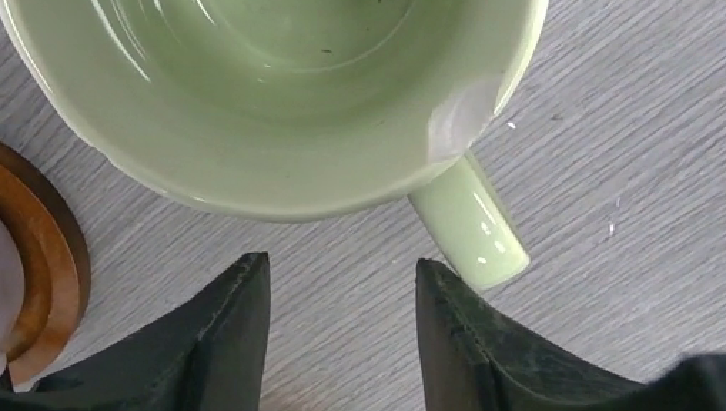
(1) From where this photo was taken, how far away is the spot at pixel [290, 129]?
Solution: 12.7 cm
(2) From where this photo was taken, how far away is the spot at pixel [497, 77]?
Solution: 10.1 cm
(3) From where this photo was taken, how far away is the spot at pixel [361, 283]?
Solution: 23.1 cm
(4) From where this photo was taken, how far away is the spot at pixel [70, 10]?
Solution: 10.4 cm
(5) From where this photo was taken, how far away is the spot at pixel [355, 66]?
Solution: 18.3 cm
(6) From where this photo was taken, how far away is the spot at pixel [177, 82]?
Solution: 12.5 cm
